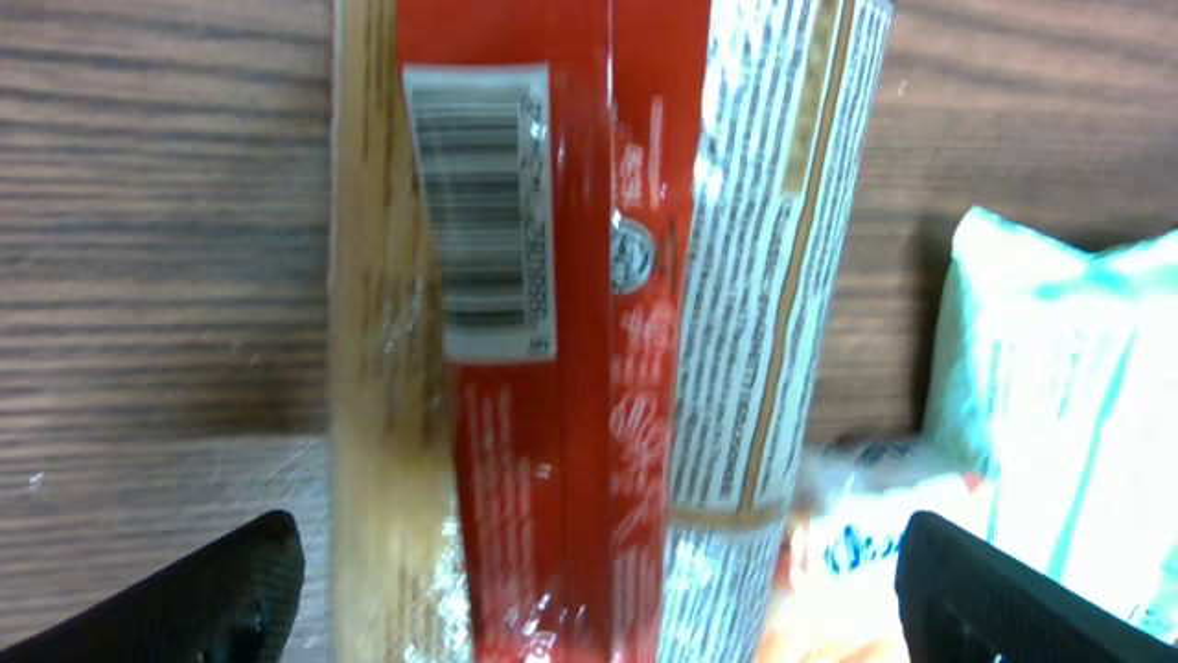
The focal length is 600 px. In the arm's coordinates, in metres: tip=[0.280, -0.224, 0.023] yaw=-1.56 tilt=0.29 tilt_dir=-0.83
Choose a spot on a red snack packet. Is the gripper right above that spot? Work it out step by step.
Red snack packet: pixel (562, 431)
Going straight down, the gripper lands at: (584, 545)
Gap right in the image ≈ -0.007 m
Gap up in the image ≈ 0.025 m
Image right, in the arm's axes = (cos(yaw), sin(yaw)) = (cos(-1.56), sin(-1.56)) = (0.011, -1.000)
Image up, in the arm's axes = (-sin(yaw), cos(yaw)) = (1.000, 0.011)
Move = gap right × image right + gap up × image up = -0.007 × (0.011, -1.000) + 0.025 × (1.000, 0.011) = (0.025, 0.007) m
Goal = tip + move = (0.280, -0.224) + (0.025, 0.007) = (0.305, -0.217) m
Distance to move = √(0.025² + 0.007²) = 0.026 m
Lined up (within 0.02 m)? 0.026 ≥ 0.02, so no
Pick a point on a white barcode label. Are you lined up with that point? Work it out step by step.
White barcode label: pixel (475, 104)
Going straight down, the gripper lands at: (584, 545)
Gap right in the image ≈ -0.015 m
Gap up in the image ≈ 0.064 m
Image right, in the arm's axes = (cos(yaw), sin(yaw)) = (cos(-1.56), sin(-1.56)) = (0.011, -1.000)
Image up, in the arm's axes = (-sin(yaw), cos(yaw)) = (1.000, 0.011)
Move = gap right × image right + gap up × image up = -0.015 × (0.011, -1.000) + 0.064 × (1.000, 0.011) = (0.064, 0.016) m
Goal = tip + move = (0.280, -0.224) + (0.064, 0.016) = (0.344, -0.208) m
Distance to move = √(0.064² + 0.016²) = 0.066 m
Lined up (within 0.02 m)? 0.066 ≥ 0.02, so no
